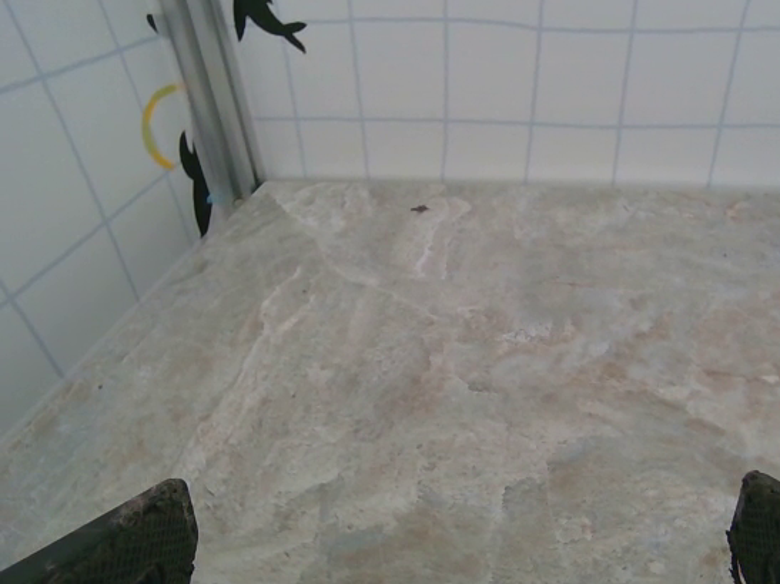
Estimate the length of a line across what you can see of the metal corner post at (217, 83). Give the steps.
True span: about 4.4 cm
Edge pixels: (187, 92), (239, 77)
Apparent span = sqrt((239 - 187)^2 + (92 - 77)^2) = 54 px
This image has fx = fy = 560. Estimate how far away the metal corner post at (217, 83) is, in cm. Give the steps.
Depth = focal length * true span / apparent span = 560 * 4.4 / 54 = 45.6 cm
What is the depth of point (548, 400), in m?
0.264
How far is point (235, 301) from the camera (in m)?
0.342
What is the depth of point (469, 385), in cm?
27.5
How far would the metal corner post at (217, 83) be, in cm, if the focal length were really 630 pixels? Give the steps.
Depth = focal length * true span / apparent span = 630 * 4.4 / 54 = 51.3 cm
